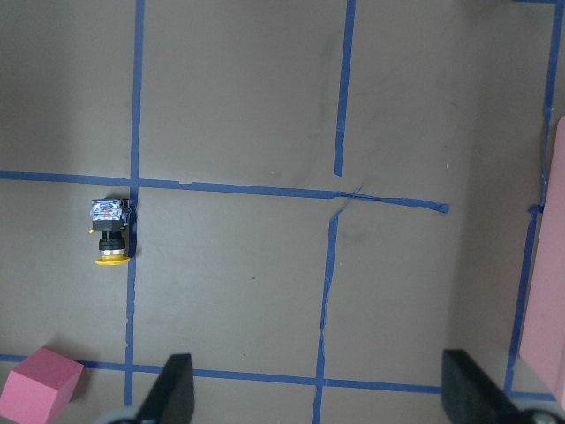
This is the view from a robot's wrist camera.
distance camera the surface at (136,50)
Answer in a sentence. From the lens, the surface at (136,50) is about 48 centimetres away.
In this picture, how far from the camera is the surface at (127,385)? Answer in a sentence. The surface at (127,385) appears at a camera distance of 52 centimetres.
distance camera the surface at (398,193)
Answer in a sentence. Along the camera's viewing axis, the surface at (398,193) is 49 centimetres out.
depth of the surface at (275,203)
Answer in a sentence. The estimated depth of the surface at (275,203) from the camera is 49 centimetres.
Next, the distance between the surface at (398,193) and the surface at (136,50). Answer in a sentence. A straight line from the surface at (398,193) to the surface at (136,50) would be 35 centimetres long.
